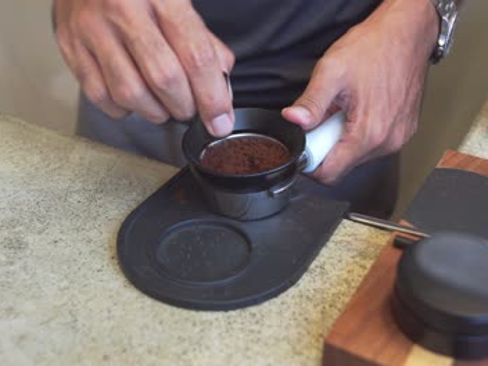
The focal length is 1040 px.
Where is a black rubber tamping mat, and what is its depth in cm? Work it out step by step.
Position in the image: (219, 248)
Opposite edges: (119, 254), (330, 234)
Span in pixels = sqrt((330 - 119)^2 + (254 - 234)^2) = 212 px
Physical span: about 14.4 cm
Distance from the camera = focal length * physical span / span in pixels = 1040 * 14.4 / 212 = 70.6 cm
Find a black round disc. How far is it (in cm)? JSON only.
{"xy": [466, 205], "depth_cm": 70.9}
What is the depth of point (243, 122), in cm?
76.4
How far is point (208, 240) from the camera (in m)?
0.712
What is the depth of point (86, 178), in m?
0.792
